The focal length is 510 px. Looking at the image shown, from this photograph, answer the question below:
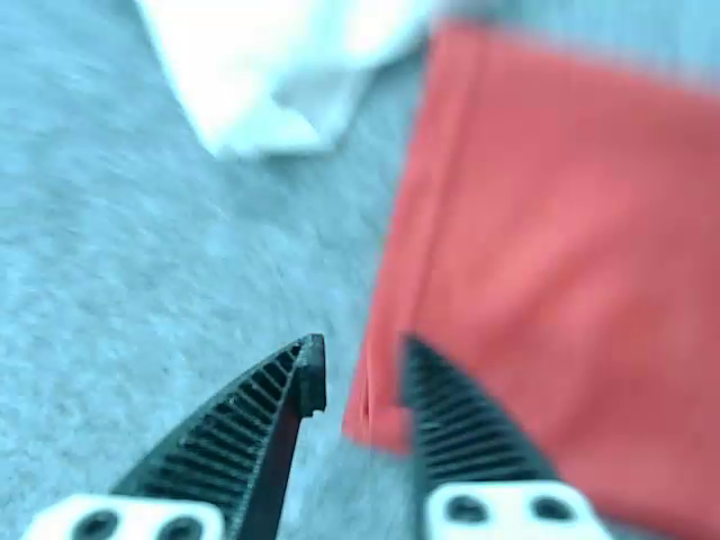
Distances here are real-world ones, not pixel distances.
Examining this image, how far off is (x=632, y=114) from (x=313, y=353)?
153mm

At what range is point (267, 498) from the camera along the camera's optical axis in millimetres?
89

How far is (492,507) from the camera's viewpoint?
7.4cm

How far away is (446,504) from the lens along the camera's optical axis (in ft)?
0.244

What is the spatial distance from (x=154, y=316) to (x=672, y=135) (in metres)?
0.204

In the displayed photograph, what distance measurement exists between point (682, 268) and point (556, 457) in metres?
0.081

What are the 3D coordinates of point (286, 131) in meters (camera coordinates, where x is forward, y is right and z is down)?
(0.178, -0.022, -0.047)

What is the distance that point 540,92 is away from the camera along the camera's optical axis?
0.193 metres

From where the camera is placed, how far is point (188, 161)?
0.201 m

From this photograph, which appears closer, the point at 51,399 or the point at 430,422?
the point at 430,422

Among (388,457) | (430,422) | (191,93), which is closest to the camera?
(430,422)

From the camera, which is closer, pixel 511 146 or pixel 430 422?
pixel 430 422

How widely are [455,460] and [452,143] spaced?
0.135m

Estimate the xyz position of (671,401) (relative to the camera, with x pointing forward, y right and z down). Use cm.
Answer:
(18.2, 11.4, 4.8)

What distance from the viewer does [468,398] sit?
0.103m

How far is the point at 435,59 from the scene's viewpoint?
19.6 centimetres

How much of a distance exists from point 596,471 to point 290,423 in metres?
0.129

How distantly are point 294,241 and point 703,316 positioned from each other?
15.0cm

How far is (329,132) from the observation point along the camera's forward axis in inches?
7.54

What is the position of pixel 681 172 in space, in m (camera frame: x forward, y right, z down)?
(0.187, 0.121, -0.034)

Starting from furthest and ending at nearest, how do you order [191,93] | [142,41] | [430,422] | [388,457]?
1. [142,41]
2. [388,457]
3. [191,93]
4. [430,422]

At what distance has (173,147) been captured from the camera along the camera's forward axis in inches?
7.93

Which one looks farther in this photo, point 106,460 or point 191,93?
point 106,460
